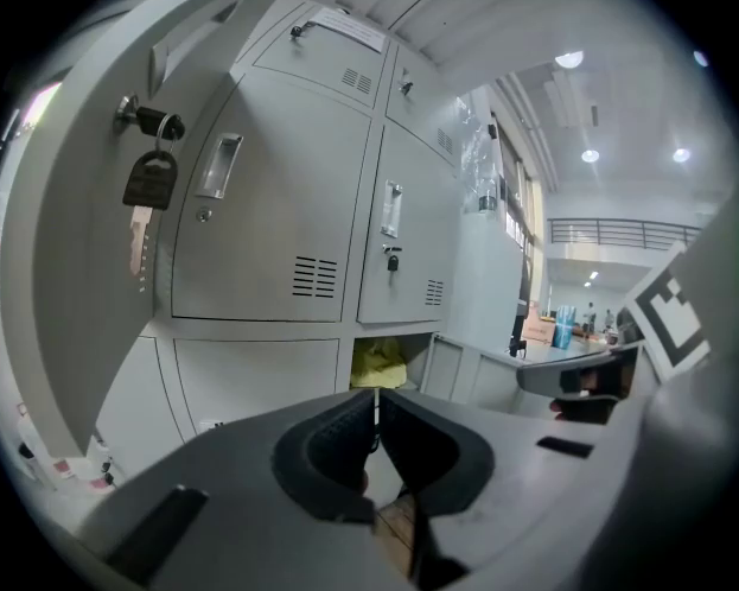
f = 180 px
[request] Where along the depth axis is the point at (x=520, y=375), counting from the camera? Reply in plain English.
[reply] From the viewpoint of this photo, the point at (x=520, y=375) is 0.147 m away.
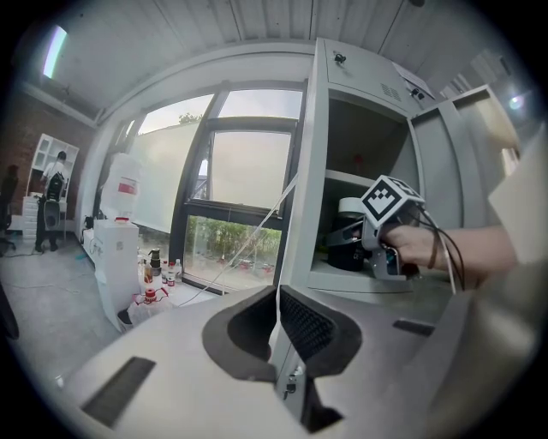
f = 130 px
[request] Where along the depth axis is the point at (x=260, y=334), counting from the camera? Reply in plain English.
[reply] From the viewpoint of this photo, the point at (x=260, y=334) is 0.077 m away.
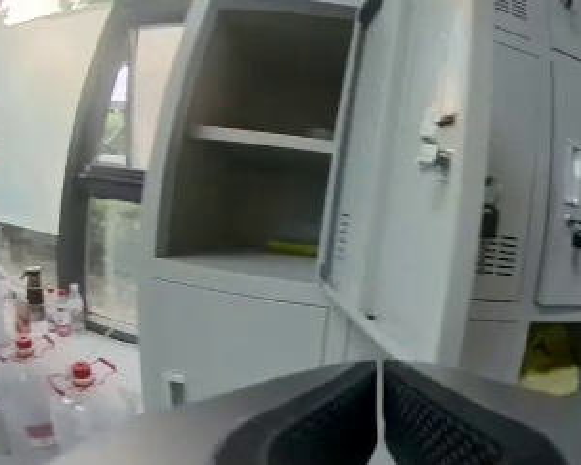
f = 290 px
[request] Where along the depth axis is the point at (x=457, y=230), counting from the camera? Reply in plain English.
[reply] From the viewpoint of this photo, the point at (x=457, y=230) is 0.140 m away.
